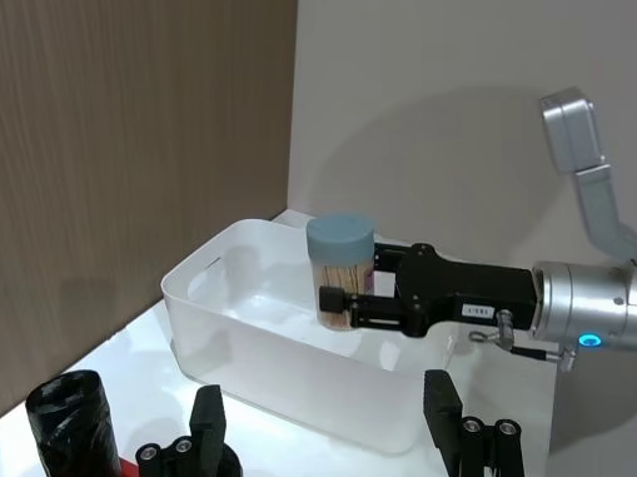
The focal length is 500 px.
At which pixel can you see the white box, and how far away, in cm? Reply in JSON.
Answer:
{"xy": [278, 358], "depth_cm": 46.8}

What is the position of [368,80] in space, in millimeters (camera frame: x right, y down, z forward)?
(78, -248, 773)

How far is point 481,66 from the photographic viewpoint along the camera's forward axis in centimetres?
69.2

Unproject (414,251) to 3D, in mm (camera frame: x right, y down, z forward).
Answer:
(77, 10, 397)

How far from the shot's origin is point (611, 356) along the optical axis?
780mm

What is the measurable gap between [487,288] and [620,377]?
1.927 ft

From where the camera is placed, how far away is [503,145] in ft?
2.37

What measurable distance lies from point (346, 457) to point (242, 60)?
522 millimetres

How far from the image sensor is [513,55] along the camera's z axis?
670 mm

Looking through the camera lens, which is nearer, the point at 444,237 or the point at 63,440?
the point at 63,440

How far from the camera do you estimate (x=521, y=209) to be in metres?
0.75

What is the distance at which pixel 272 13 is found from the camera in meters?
0.72

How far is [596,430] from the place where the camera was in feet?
2.75

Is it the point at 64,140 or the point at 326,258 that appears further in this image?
the point at 64,140

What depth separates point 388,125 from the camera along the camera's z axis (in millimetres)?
788

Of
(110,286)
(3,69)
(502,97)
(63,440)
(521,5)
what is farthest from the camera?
(502,97)

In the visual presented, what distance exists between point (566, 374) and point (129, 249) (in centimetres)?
71.0

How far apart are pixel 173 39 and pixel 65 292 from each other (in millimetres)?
306
